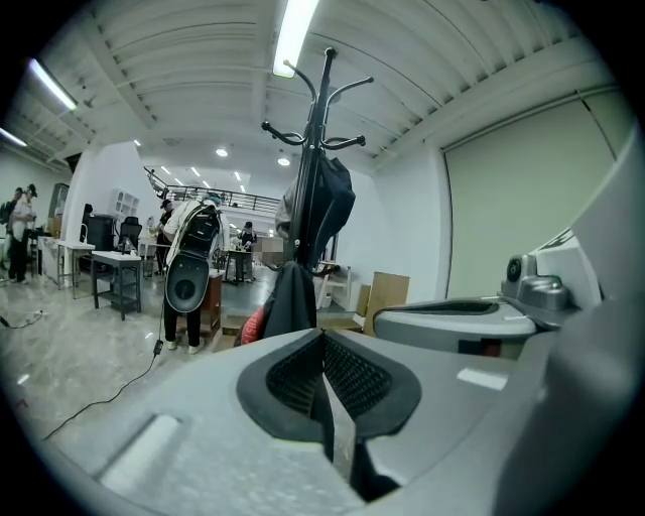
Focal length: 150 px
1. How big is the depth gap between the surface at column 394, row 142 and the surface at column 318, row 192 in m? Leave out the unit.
1.53
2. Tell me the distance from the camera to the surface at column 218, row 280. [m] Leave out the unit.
1.55
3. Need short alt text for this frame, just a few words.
Fisheye view of a bright indoor workspace
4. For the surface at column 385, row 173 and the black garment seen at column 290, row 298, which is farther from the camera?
surface at column 385, row 173
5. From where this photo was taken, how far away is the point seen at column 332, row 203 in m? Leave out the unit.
0.30
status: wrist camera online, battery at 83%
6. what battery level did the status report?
83%
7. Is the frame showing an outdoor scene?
No, it's indoors
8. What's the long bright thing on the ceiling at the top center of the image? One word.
Light
